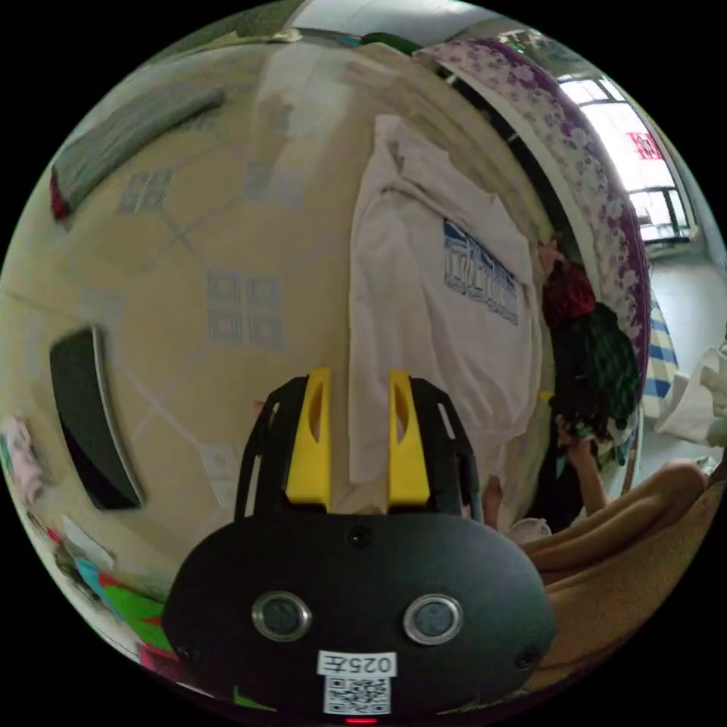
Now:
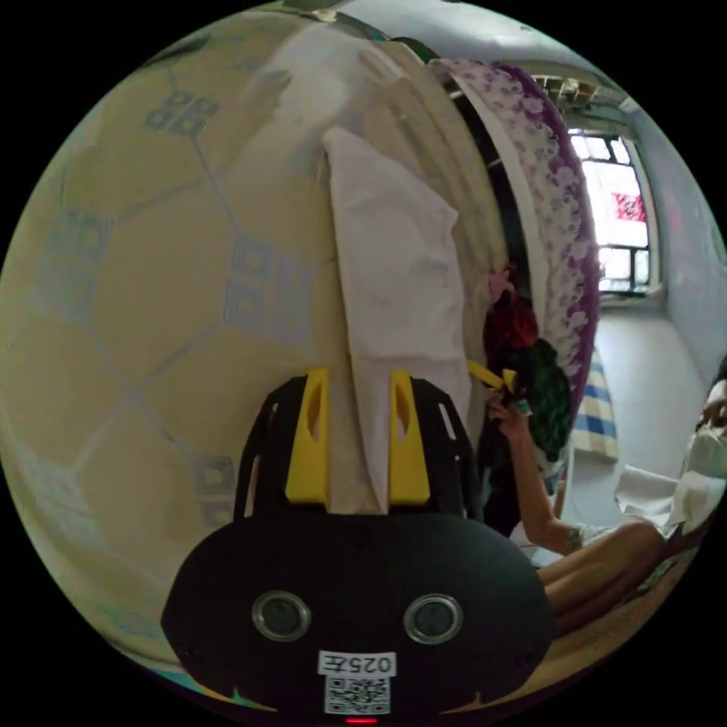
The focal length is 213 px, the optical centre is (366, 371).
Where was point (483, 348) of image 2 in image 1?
[545, 322]
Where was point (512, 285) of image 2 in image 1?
[561, 254]
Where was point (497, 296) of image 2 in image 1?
[550, 268]
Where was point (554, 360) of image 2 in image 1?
[615, 323]
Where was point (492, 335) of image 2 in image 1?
[551, 308]
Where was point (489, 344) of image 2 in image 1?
[550, 317]
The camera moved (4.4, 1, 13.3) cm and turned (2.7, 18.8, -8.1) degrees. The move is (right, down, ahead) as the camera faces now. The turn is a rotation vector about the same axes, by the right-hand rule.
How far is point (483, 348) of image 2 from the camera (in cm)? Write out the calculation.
Match in image 1: (545, 322)
Lens distortion: too large to triangulate
Depth by eye ~ 67.0 cm
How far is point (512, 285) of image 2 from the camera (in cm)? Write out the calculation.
Match in image 1: (561, 254)
Lens distortion: too large to triangulate
Depth by eye ~ 83.4 cm
